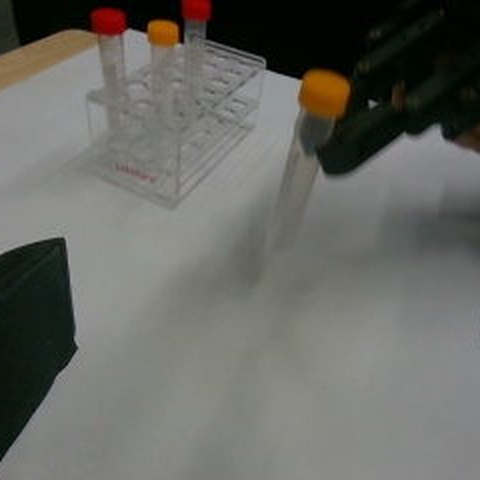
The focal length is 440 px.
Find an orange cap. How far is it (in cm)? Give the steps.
Pixel: (325, 87)
Opposite edges: (300, 87), (347, 98)
Apparent span = sqrt((347 - 300)^2 + (98 - 87)^2) = 48 px
Real span ≈ 2.0 cm
Depth = focal length * real span / apparent span = 440 * 2.0 / 48 = 18.3 cm
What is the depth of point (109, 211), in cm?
33.5
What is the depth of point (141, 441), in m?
0.216
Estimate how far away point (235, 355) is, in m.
0.259
